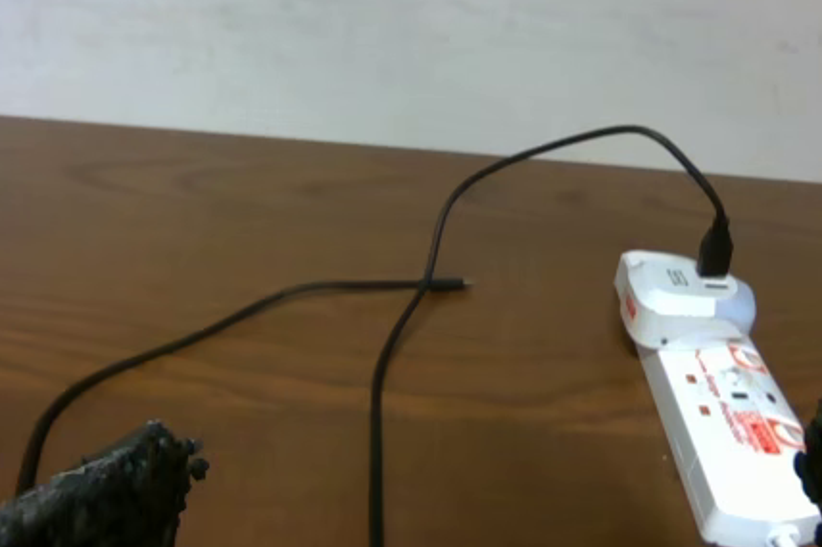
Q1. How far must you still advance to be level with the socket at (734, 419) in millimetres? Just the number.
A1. 161

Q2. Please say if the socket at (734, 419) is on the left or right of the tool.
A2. right

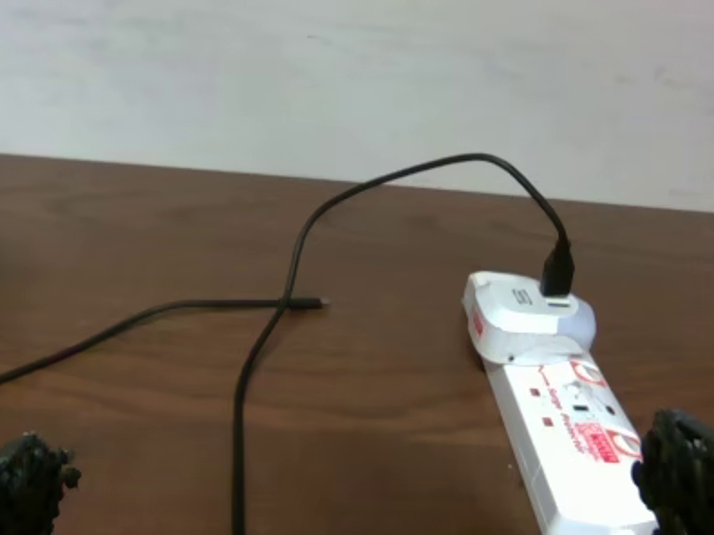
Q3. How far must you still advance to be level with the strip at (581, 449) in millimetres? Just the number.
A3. 149

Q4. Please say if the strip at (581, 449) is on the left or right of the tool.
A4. right

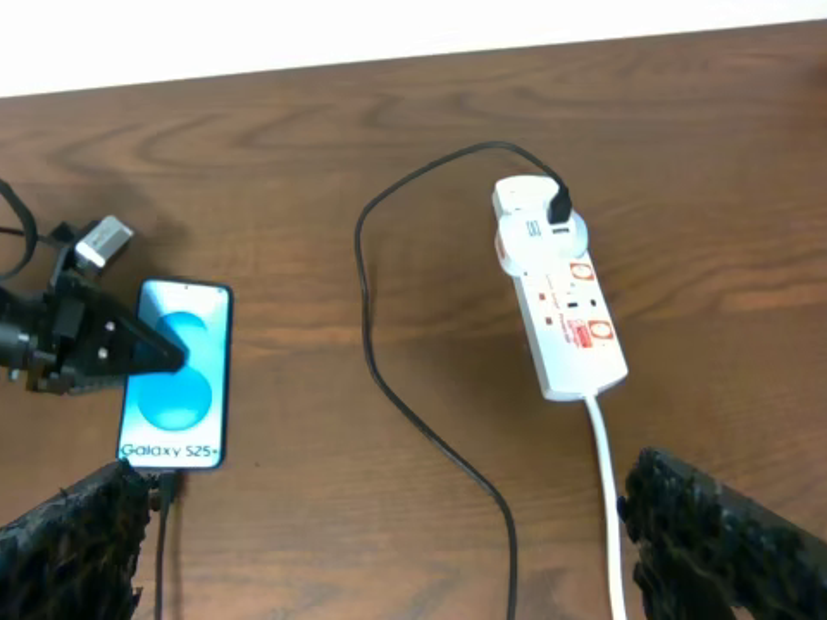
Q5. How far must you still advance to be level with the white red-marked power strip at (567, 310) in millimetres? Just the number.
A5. 327

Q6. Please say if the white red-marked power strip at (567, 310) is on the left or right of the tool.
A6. right

